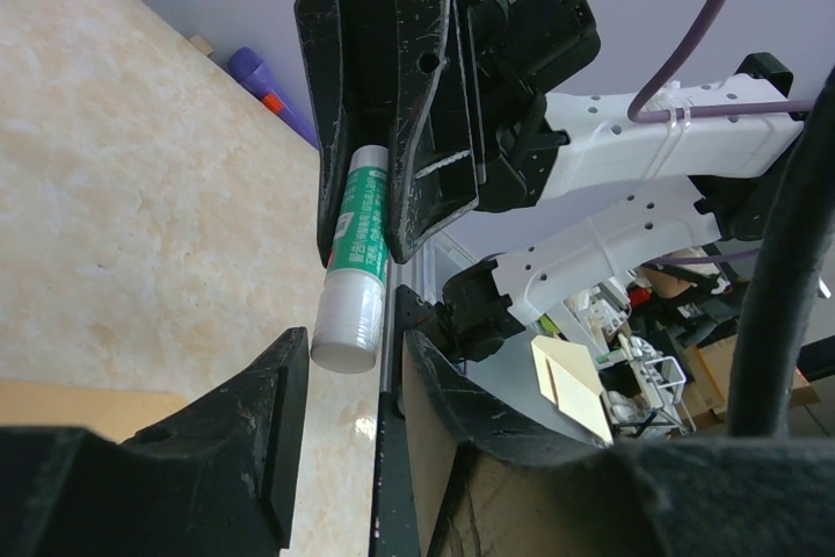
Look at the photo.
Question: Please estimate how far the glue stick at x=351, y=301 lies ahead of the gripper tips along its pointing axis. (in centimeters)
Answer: Roughly 0.9 cm ahead of the tips.

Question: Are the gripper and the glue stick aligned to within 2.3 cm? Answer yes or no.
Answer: yes

